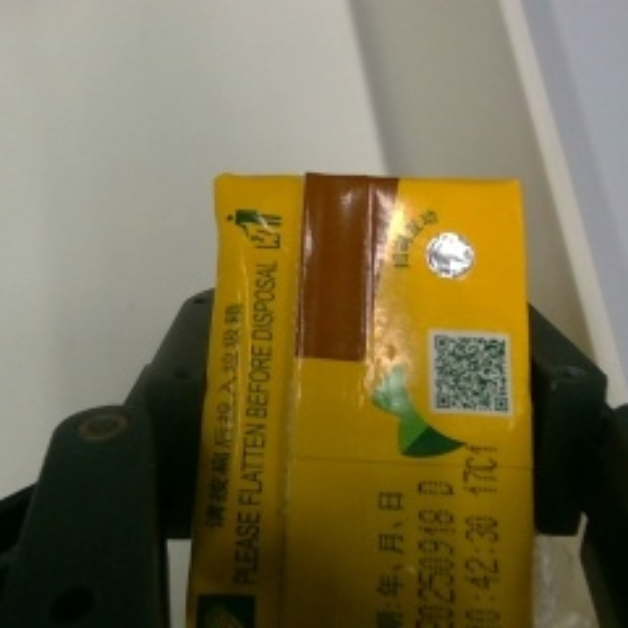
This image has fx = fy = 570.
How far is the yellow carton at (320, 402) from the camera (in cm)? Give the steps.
Physical span ≈ 4.2 cm
Edge pixels: (208, 399), (530, 408)
Apparent span = √((530 - 208)² + (408 - 399)²) = 322 px
Depth = focal length × physical span / apparent span = 570 × 4.2 / 322 = 7.4 cm
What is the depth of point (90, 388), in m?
0.188
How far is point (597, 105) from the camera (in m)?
0.210
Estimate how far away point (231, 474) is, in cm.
7.4
